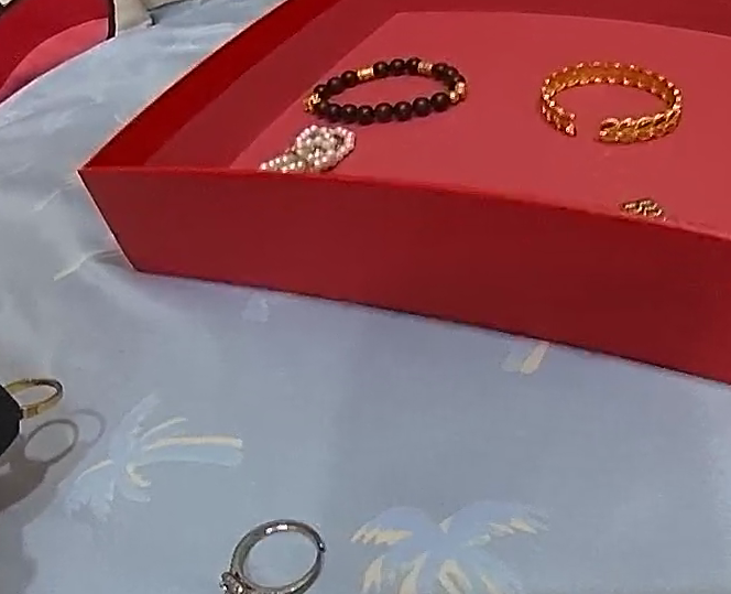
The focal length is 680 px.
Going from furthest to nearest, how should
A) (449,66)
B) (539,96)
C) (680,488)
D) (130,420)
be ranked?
1. (449,66)
2. (539,96)
3. (130,420)
4. (680,488)

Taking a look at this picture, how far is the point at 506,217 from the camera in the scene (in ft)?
0.52

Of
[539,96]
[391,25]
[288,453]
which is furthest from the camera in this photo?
[391,25]

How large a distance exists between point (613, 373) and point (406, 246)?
0.06m

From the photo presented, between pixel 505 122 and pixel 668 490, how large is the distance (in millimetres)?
175

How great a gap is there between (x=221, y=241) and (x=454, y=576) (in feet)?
0.42

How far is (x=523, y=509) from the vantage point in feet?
0.46

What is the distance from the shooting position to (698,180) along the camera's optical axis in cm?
22.0

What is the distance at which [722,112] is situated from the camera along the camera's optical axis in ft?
0.82

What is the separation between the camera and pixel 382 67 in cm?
31.9

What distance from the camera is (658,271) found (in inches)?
5.75

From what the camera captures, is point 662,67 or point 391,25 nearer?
point 662,67

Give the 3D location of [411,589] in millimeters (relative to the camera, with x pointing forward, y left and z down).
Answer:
(130, -8, 59)

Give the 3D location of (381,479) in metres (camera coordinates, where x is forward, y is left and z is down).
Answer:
(0.153, -0.003, 0.042)

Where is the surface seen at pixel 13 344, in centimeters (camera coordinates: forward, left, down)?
(23.2, 13.2, 1.0)

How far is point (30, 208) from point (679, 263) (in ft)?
1.01

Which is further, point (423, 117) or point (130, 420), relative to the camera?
point (423, 117)

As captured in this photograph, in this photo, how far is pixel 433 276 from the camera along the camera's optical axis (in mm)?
183

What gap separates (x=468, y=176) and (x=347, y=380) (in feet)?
0.33

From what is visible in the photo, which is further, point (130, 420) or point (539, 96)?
point (539, 96)

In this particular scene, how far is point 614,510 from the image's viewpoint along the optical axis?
0.444ft

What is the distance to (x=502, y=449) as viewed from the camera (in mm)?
154

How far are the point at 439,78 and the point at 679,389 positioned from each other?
19.8 cm
